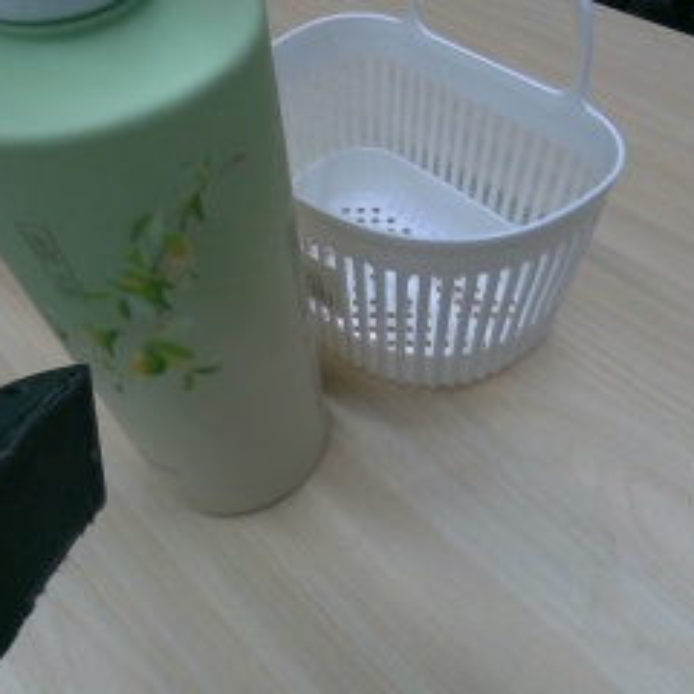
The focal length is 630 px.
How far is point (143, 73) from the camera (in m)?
0.116
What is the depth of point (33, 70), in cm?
11.6
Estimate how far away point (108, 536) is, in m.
0.252
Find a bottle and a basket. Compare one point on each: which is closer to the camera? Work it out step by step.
Bottle: pixel (88, 108), depth ≈ 11.2 cm
Basket: pixel (458, 160), depth ≈ 31.1 cm
Depths: 11.2 < 31.1
Closer: bottle
